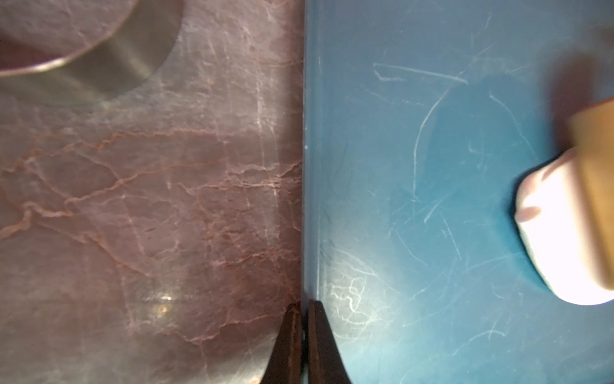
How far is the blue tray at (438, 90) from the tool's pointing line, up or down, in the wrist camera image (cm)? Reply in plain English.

8.2 cm up relative to the gripper axis.

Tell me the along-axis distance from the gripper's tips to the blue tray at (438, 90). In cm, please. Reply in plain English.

5.0 cm from the fingertips.

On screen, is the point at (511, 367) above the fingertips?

No.

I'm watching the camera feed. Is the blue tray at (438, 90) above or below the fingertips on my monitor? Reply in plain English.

The blue tray at (438, 90) appears above the fingertips in the photo.

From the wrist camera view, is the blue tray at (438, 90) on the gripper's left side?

No

